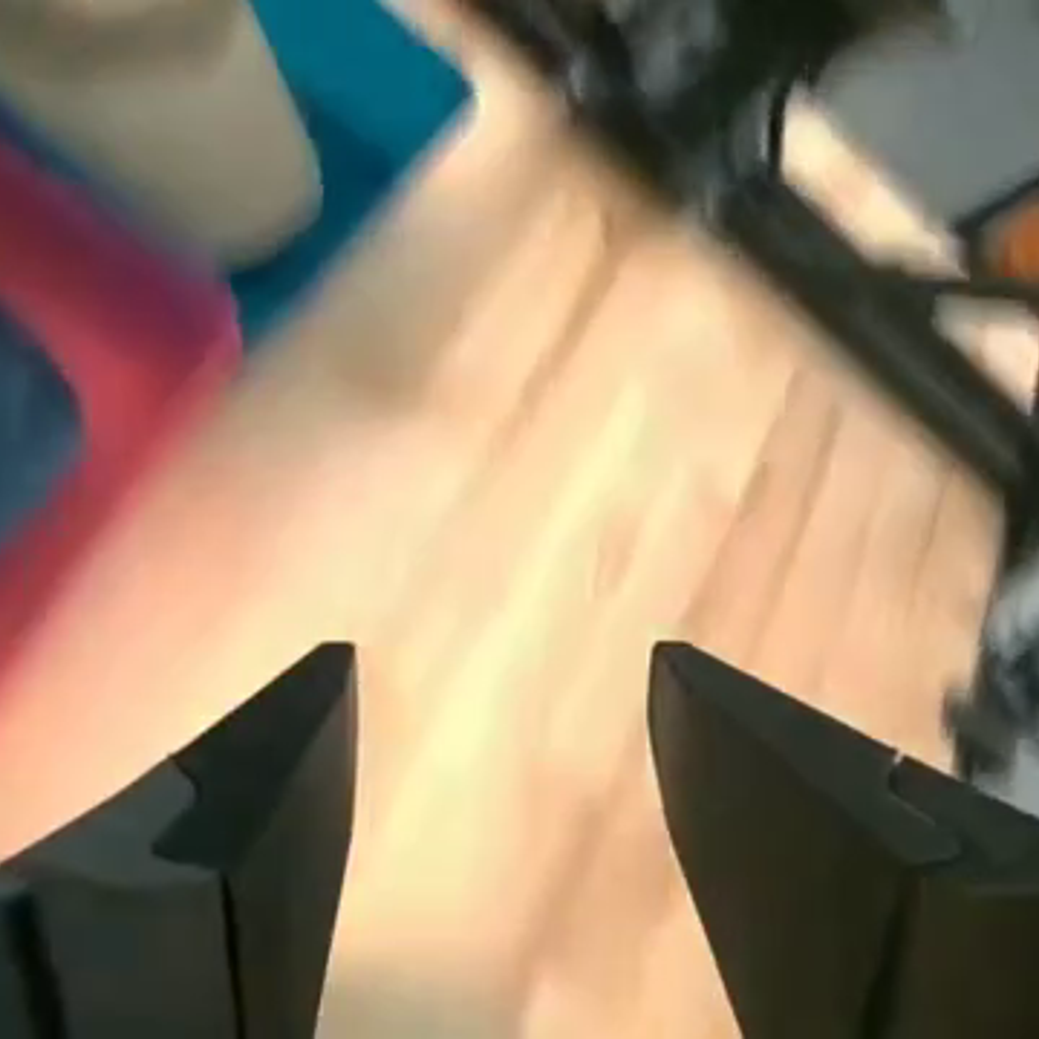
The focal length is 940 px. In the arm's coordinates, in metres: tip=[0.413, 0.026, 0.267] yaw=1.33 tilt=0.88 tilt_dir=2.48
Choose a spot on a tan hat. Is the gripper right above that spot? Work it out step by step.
Tan hat: at (142, 85)
Spot straight below the gripper: (112, 870)
Offset right in the picture ≈ -0.044 m, after correcting for the viewing angle (in raw pixels, the point is right of the landing spot)
Offset up in the picture ≈ 0.242 m
Picture right, in the arm's axes = (cos(yaw), sin(yaw)) = (cos(1.33), sin(1.33)) = (0.238, 0.971)
Picture up, in the arm's axes = (-sin(yaw), cos(yaw)) = (-0.971, 0.238)
Move = offset right × picture right + offset up × picture up = -0.044 × (0.238, 0.971) + 0.242 × (-0.971, 0.238) = (-0.245, 0.015) m
New position = tip + move = (0.413, 0.026) + (-0.245, 0.015) = (0.168, 0.041) m
Distance to move = √((-0.245)² + 0.015²) = 0.245 m
Lined up (within 0.02 m)? 0.245 ≥ 0.02, so no
